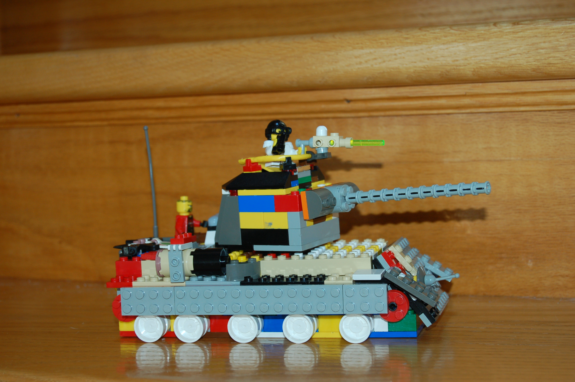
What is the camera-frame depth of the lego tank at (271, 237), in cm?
73.1
